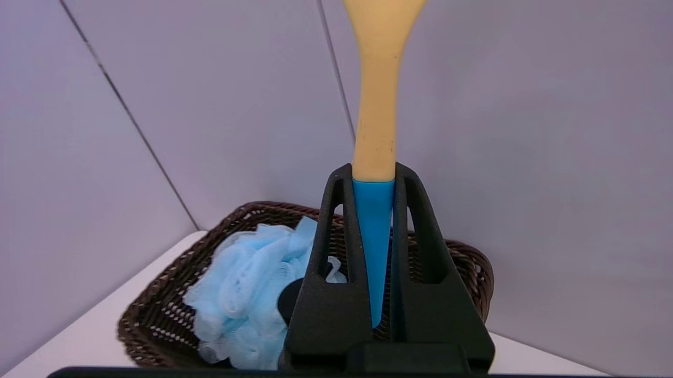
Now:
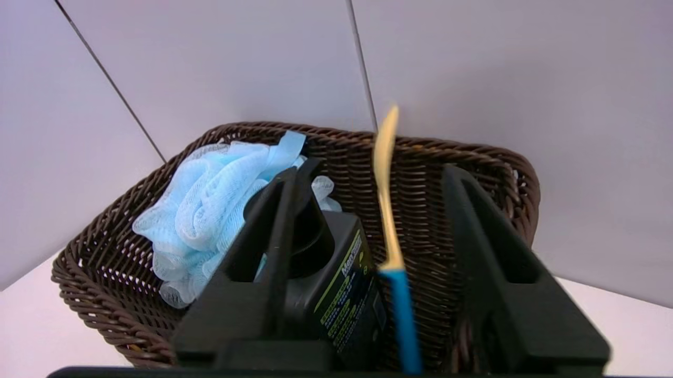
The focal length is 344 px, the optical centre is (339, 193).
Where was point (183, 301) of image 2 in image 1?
[217, 358]
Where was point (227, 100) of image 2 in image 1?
[254, 182]
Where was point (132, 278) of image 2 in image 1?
[174, 336]
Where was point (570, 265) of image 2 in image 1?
[532, 337]
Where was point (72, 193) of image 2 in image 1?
[115, 251]
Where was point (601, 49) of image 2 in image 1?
[529, 188]
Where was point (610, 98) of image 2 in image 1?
[540, 219]
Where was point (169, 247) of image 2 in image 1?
[212, 317]
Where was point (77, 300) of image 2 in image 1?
[138, 358]
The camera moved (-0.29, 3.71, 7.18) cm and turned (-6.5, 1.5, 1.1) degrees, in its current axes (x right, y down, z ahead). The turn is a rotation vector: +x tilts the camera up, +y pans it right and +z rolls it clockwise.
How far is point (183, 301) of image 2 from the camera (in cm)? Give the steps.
In image 1: (217, 358)
Lens distortion: small
Without the rotation = (217, 358) rotated by (6.5, -1.5, -1.1) degrees = (215, 316)
Shift in x = 215 - 183 = 32 px
Pixels from centre = 215 - 339 = -124 px
Depth = (focal length * move right - pixels from centre * move ahead) / shift = (344 * (-0.29) - (-124) * 7.18) / 32 = (-99.76 - (-890.32)) / 32 = 790.56 / 32 = 24.7 cm
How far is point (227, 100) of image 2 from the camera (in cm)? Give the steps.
In image 1: (254, 182)
Lens distortion: small
Without the rotation = (254, 182) rotated by (6.5, -1.5, -1.1) degrees = (243, 144)
Shift in y = 144 - 100 = 44 px
Pixels from centre = 144 - 193 = -49 px
Depth = (focal length * move down - pixels from centre * move ahead) / shift = (344 * 3.71 - (-49) * 7.18) / 44 = (1276.24 - (-351.82)) / 44 = 1628.06 / 44 = 37.0 cm
